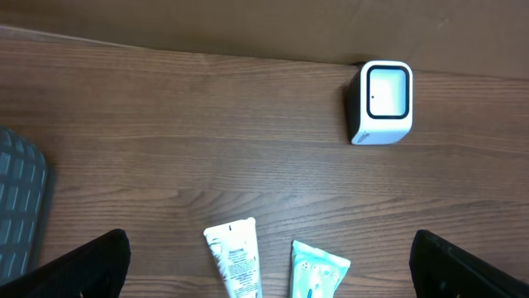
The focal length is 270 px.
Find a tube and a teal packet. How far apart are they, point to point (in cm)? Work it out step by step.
Tube: pixel (230, 237), depth ≈ 38.4 cm
Teal packet: pixel (320, 268), depth ≈ 38.8 cm
Offset in the image plane ≈ 13.8 cm
Depth offset = 38.8 - 38.4 = 0.4 cm
Distance = sqrt(offset in the image plane^2 + depth offset^2) = sqrt(13.8^2 + 0.4^2) = 13.8 cm
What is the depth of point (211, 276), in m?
0.39
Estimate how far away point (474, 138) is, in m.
0.52
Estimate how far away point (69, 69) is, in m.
0.46
